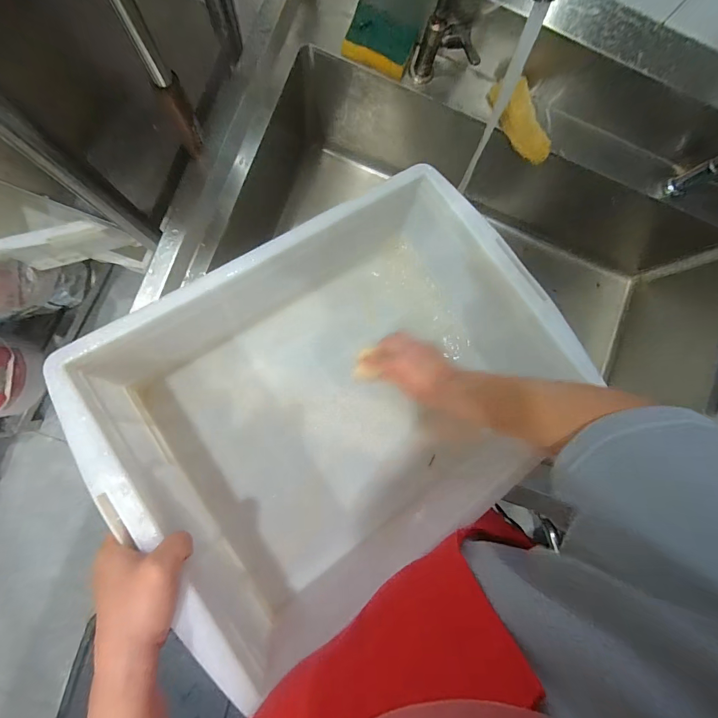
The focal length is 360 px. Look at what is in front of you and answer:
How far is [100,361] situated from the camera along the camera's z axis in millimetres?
384

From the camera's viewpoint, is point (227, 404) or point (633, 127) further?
point (633, 127)

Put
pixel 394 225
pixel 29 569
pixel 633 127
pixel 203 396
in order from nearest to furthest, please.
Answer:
pixel 203 396 → pixel 394 225 → pixel 633 127 → pixel 29 569

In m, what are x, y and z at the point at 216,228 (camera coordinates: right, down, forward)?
(-0.223, -0.204, 0.562)

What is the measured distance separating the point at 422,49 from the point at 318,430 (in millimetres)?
624

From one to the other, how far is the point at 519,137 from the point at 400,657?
29.09 inches

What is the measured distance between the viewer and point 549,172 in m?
0.779

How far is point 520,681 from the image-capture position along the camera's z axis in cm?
18.4

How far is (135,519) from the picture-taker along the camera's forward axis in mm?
323

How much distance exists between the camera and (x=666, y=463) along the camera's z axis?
24.0 cm

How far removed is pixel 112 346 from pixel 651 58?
0.816 m

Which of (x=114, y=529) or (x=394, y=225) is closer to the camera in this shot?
(x=114, y=529)

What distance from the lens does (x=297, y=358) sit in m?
0.542

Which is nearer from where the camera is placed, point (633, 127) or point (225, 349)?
point (225, 349)

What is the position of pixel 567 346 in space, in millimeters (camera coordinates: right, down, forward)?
(259, -15, 447)

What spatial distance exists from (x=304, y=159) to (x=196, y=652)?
0.866m

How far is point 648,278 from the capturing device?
851mm

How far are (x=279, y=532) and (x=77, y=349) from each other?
325 mm

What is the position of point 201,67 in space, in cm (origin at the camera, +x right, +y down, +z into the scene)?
(-33.8, -62.4, 77.1)

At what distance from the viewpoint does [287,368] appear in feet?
1.761

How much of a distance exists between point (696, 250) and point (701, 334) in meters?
0.189

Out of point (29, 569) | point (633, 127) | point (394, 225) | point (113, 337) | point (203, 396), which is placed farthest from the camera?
point (29, 569)

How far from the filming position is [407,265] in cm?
60.2
